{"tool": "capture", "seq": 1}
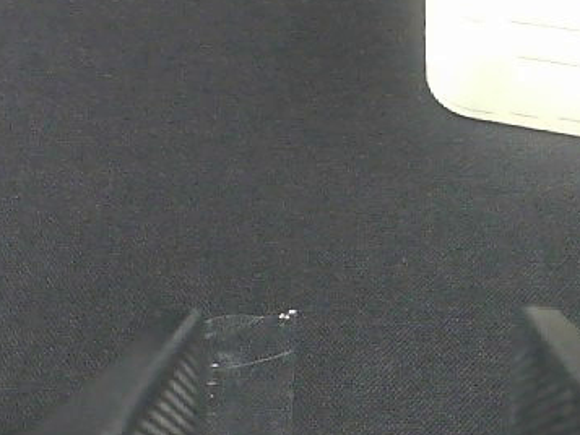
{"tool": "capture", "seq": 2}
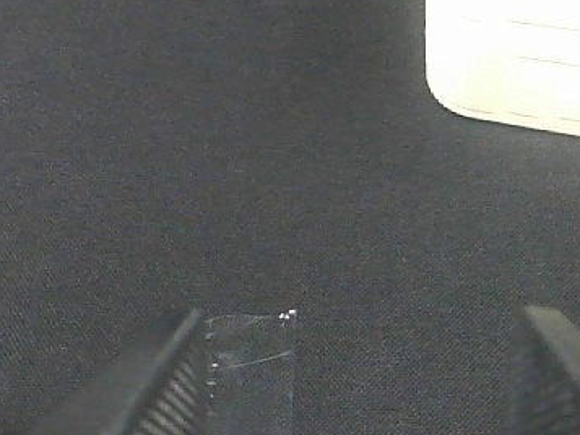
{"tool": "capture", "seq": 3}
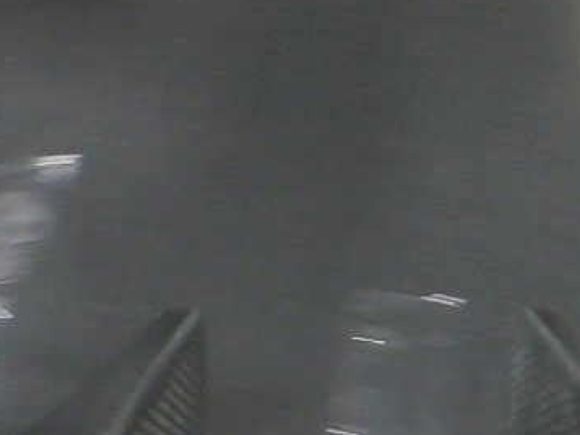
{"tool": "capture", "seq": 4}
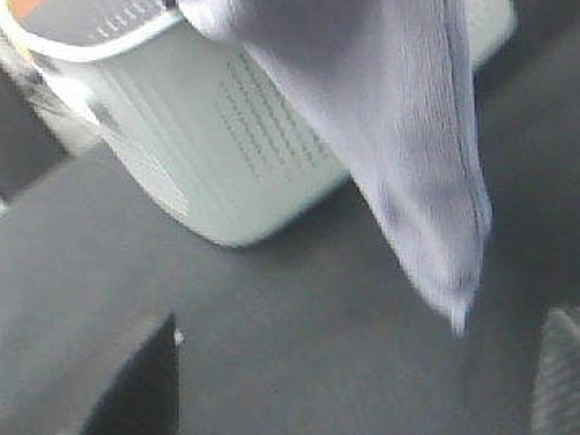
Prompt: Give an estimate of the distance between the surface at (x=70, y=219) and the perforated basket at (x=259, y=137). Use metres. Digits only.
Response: 0.269

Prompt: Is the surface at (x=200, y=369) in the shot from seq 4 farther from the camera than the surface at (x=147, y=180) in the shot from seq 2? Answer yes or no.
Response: Yes.

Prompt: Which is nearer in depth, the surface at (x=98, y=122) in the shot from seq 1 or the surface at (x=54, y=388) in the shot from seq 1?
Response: surface at (x=54, y=388) in the shot from seq 1

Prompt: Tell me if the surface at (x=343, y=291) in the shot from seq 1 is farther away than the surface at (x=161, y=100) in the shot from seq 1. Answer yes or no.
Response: No.

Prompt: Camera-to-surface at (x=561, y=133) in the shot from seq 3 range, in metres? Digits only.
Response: 0.418

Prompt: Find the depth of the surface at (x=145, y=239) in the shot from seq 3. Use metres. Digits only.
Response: 0.421

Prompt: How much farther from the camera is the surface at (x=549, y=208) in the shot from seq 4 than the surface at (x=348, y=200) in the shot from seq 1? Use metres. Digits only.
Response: 0.080

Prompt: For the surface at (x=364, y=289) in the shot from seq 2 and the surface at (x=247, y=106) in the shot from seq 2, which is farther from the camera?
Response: surface at (x=247, y=106) in the shot from seq 2

